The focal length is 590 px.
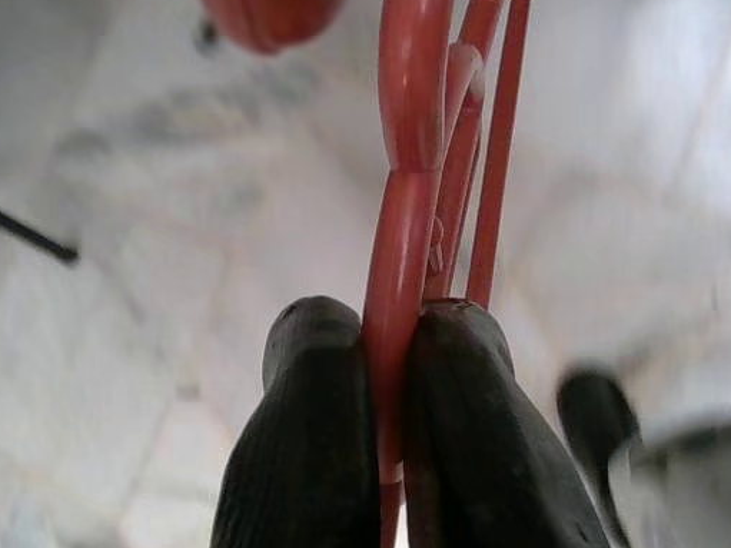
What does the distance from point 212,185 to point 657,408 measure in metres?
0.564

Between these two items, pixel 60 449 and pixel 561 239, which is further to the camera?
pixel 60 449

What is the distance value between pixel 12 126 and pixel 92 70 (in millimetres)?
150

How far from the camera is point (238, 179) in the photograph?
719 mm

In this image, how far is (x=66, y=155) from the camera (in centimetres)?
81.5

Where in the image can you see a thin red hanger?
(411, 116)

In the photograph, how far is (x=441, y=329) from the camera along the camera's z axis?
7.7 centimetres

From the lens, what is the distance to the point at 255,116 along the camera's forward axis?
2.374 feet

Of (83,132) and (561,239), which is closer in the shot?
(561,239)

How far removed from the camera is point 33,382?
77.8cm

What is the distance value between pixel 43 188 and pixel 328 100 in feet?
1.447

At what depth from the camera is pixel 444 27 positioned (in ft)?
0.224

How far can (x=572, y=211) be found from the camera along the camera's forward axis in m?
0.635

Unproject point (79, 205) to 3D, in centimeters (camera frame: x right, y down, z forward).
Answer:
(-39.8, -9.6, 79.4)

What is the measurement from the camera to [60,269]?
0.783 meters

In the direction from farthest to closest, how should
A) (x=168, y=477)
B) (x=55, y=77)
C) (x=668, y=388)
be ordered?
1. (x=55, y=77)
2. (x=168, y=477)
3. (x=668, y=388)

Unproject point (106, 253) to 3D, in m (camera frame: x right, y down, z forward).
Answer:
(-0.347, -0.027, 0.766)

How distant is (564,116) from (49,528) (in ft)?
2.723
